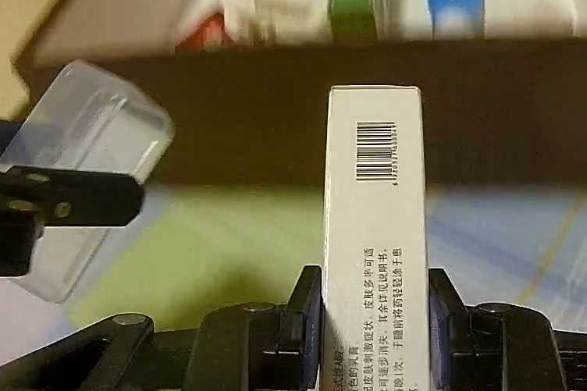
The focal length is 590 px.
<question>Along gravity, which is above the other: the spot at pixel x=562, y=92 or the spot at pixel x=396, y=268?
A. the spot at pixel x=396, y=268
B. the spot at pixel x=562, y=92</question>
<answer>A</answer>
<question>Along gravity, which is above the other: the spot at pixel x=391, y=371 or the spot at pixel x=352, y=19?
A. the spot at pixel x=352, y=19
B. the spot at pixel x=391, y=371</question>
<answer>B</answer>
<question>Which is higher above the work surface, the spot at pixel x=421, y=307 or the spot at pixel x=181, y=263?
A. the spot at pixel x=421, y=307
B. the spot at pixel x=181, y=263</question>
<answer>A</answer>
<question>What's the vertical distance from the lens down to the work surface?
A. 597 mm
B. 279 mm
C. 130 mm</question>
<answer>B</answer>
